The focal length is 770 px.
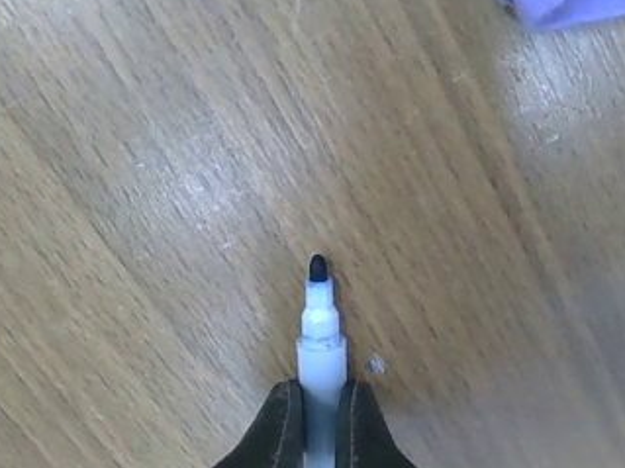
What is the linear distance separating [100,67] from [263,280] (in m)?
0.05

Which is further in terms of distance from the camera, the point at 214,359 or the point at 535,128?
the point at 214,359

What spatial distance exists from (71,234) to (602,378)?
104 millimetres

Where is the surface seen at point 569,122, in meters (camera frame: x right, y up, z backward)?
(0.043, 0.019, -0.128)

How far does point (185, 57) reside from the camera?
13.3 cm

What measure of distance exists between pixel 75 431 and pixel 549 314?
100 mm

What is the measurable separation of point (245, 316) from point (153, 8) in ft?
0.19

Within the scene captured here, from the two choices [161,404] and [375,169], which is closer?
[375,169]

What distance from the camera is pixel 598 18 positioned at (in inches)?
4.64

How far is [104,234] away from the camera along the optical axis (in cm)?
14.5

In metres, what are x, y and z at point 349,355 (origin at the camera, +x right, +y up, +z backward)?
(0.007, -0.024, -0.147)

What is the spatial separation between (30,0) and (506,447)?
0.390 ft

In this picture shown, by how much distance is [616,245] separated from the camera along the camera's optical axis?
13.3cm

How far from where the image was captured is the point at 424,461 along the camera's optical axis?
15.3 centimetres

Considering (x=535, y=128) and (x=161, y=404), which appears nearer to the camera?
(x=535, y=128)

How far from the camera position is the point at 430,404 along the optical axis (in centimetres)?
14.8

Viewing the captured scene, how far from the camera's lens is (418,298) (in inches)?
5.57

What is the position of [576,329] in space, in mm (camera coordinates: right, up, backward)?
(49, -18, -140)

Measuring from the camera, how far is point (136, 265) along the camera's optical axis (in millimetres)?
147

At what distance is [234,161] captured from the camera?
0.14 m

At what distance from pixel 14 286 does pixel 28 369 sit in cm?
1.8
